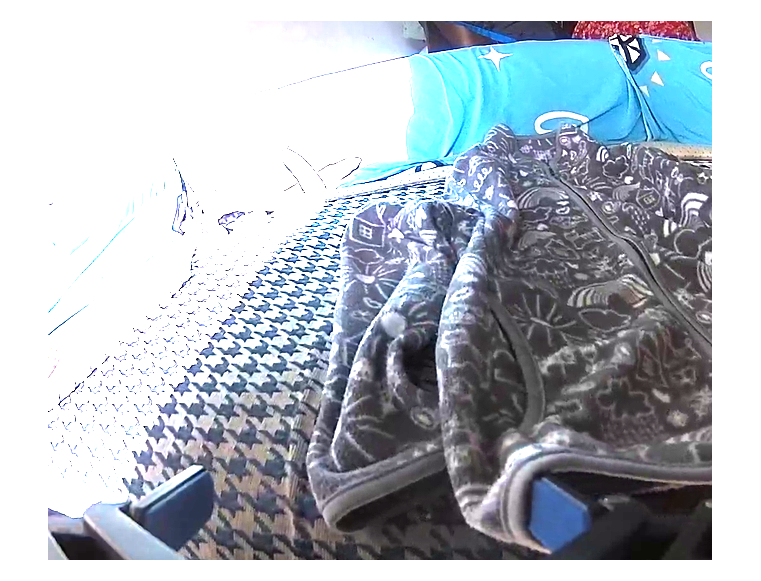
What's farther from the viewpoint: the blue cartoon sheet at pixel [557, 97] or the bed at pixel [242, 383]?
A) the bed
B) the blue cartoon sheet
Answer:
B) the blue cartoon sheet
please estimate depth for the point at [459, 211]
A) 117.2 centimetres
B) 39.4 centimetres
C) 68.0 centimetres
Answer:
B) 39.4 centimetres
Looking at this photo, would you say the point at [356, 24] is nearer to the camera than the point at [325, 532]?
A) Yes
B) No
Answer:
B) No
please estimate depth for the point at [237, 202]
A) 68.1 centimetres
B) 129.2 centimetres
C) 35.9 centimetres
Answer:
A) 68.1 centimetres
